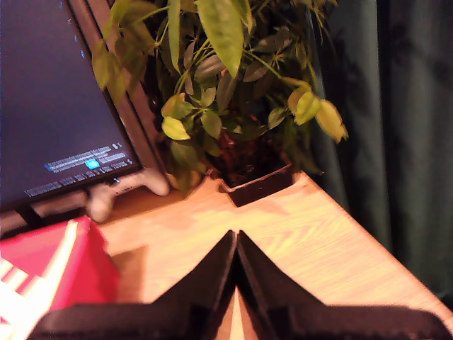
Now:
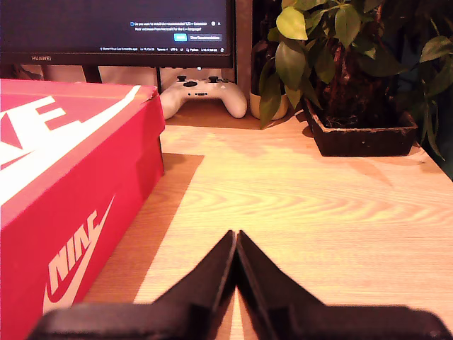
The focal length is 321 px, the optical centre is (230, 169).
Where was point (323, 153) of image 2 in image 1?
[236, 205]
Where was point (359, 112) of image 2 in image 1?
[251, 161]
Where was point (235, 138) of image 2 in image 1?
[167, 216]
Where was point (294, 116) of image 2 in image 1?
[209, 176]
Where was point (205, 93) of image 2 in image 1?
[130, 187]
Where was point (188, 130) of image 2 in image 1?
[127, 224]
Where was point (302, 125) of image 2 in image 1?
[216, 183]
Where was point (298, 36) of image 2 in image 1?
[182, 137]
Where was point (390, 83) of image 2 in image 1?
[263, 136]
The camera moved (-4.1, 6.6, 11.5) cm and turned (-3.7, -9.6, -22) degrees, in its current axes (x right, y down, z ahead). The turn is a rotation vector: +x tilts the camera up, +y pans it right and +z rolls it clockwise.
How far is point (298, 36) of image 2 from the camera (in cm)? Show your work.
Same point in image 1: (182, 137)
Lens distortion: small
Without the rotation = (182, 137) rotated by (3.7, 9.6, 22) degrees = (254, 111)
Shift in y = 111 - 36 = 75 px
Pixels from centre = 111 - 169 = -58 px
Depth = (focal length × move down - pixels from centre × move ahead) / shift = (321 × 6.6 - (-58) × 11.5) / 75 = (2118.6 - (-667)) / 75 = 2785.6 / 75 = 37.1 cm
